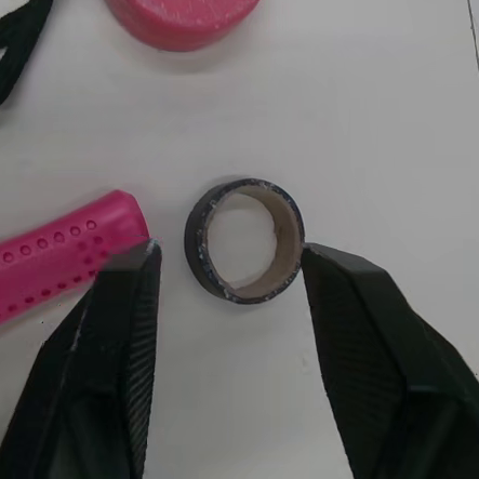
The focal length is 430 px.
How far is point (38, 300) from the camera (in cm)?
11.8
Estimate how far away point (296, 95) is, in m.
0.157
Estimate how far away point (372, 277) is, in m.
0.075
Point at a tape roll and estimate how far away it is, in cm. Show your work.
Position in the image: (289, 229)
Endpoints: (244, 180), (244, 303)
Size in pixels = 303 - 180 = 123 px
Real size ≈ 4.0 cm
Distance = focal length * real size / size in pixels = 430 * 4.0 / 123 = 14.0 cm
